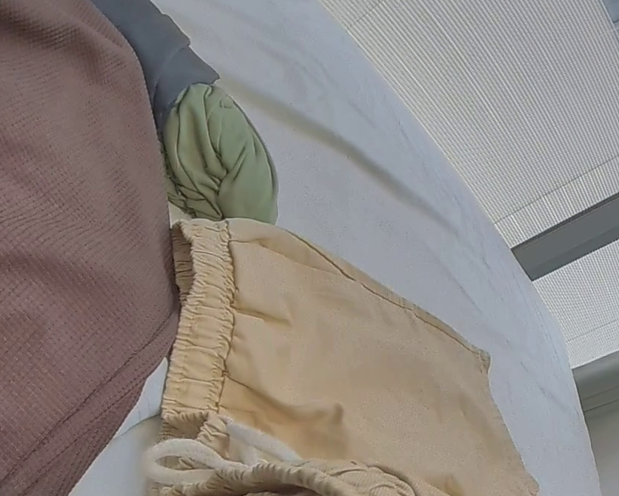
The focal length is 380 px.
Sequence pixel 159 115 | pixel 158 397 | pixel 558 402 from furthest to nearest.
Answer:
pixel 558 402, pixel 159 115, pixel 158 397

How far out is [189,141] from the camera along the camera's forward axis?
270 millimetres

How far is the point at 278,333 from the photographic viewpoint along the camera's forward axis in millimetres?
226

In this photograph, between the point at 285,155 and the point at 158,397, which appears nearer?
the point at 158,397

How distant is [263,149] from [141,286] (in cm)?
16.7

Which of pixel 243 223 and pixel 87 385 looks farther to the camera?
pixel 243 223

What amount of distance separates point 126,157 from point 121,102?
39 millimetres

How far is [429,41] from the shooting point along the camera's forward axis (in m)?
1.107

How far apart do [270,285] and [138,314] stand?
8.9cm

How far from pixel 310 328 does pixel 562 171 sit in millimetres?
1384

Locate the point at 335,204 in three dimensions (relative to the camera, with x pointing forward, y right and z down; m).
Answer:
(0.435, 0.027, -0.049)

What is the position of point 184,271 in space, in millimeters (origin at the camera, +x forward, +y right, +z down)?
(215, -69, 11)

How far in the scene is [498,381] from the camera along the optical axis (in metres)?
0.538

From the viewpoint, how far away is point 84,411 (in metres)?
0.137

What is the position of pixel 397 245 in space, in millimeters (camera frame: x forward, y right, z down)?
(497, 113, -6)

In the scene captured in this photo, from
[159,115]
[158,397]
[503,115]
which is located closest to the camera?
[158,397]

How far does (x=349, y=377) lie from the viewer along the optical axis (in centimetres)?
26.7

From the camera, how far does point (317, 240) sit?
0.371 metres

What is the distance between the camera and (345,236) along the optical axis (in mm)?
414

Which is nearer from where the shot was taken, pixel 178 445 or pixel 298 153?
pixel 178 445

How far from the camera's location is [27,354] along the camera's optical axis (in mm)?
131

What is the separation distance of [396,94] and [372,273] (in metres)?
0.862

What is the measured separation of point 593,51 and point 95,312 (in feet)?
4.711
